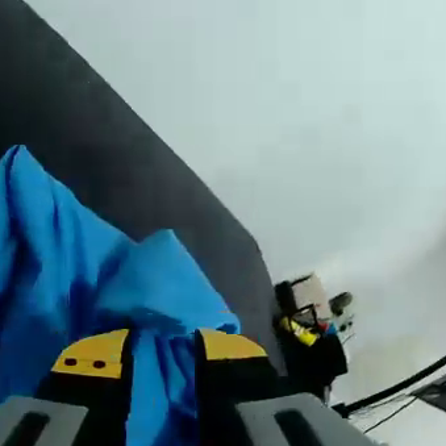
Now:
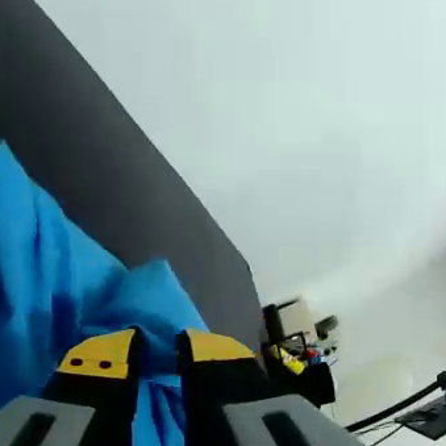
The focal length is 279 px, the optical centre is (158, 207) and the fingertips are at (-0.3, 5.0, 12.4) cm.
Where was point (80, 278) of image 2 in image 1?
[93, 255]
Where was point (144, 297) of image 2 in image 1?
[154, 267]
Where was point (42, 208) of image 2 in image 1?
[59, 199]
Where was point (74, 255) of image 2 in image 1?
[86, 237]
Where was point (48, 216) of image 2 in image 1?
[64, 205]
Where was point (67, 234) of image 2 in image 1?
[80, 219]
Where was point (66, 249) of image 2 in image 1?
[79, 232]
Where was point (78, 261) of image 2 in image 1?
[89, 241]
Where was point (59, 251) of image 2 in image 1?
[74, 234]
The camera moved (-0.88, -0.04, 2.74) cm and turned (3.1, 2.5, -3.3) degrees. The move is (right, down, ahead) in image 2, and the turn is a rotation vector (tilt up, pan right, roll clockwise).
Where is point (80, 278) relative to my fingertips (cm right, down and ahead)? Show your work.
Match in image 1: (93, 255)
Lens distortion: too large to triangulate
Estimated depth ≈ 14.0 cm
Right of the camera ≈ -4.1 cm
Down from the camera ≈ 3.7 cm
Offset = (right, down, depth) - fingertips = (-4.1, 3.7, 14.0) - (-0.3, 5.0, 12.4) = (-3.8, -1.3, 1.6) cm
Between the fingers? no
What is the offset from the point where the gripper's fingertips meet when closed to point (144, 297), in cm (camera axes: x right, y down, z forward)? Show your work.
Match in image 1: (154, 267)
Lens distortion: too large to triangulate
Estimated depth ≈ 13.9 cm
Right of the camera = (x - centre x) × depth / focal length = (144 - 158) × 13.9 / 279 = -0.7 cm
Down from the camera = (y - centre y) × depth / focal length = (297 - 207) × 13.9 / 279 = 4.5 cm
Offset = (right, down, depth) - fingertips = (-0.7, 4.5, 13.9) - (-0.3, 5.0, 12.4) = (-0.4, -0.5, 1.5) cm
Between the fingers? maybe
